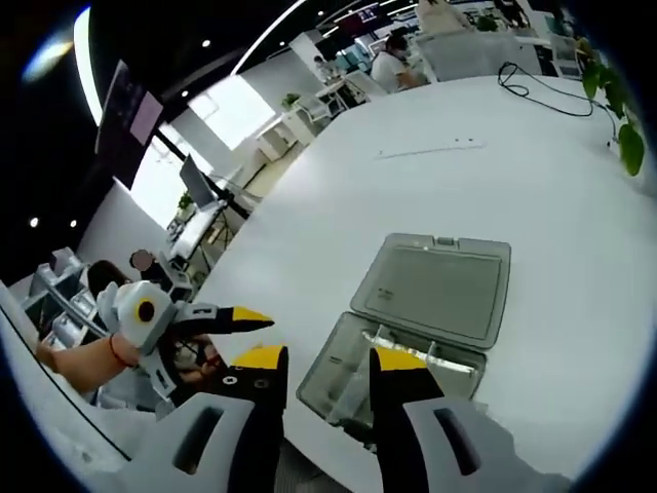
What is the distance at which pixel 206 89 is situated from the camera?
135.25 inches

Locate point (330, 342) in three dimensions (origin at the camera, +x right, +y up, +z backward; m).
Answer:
(0.001, -0.098, -0.220)

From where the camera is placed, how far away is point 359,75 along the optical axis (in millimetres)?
1359

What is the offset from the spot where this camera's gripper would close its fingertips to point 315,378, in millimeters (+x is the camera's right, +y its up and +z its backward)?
(-19, -75, -81)

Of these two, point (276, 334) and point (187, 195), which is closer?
point (276, 334)

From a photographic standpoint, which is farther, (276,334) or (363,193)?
(363,193)

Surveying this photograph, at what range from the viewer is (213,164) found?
4.037 metres

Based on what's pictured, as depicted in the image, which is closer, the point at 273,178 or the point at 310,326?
the point at 310,326

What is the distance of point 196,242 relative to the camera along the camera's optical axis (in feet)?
2.201

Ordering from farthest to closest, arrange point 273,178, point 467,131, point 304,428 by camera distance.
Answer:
point 273,178
point 467,131
point 304,428

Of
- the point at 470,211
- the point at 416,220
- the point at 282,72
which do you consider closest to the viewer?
the point at 470,211

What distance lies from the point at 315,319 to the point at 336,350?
0.088 m

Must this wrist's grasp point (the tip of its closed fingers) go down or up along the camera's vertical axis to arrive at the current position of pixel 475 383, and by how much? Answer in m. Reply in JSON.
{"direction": "down", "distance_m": 0.041}

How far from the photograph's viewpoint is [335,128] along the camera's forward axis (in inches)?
35.08

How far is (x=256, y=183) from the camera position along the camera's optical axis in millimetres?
4297

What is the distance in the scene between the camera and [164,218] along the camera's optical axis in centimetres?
348.5

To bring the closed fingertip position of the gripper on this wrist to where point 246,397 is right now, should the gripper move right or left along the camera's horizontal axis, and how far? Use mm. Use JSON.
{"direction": "left", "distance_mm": 30}

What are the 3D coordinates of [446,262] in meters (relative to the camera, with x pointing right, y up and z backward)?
(0.129, -0.012, -0.217)

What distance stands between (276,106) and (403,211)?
5.693 m

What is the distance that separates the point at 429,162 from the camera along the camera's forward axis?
1.212ft

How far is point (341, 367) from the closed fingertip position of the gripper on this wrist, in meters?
0.134

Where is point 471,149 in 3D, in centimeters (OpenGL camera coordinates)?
(27.4, 19.7, -32.0)

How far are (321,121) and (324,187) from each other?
11.366ft

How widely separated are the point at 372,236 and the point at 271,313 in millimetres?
221

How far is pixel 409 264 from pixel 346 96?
12.045 ft

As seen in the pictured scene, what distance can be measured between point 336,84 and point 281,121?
159.4 cm

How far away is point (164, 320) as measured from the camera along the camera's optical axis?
6.79 inches
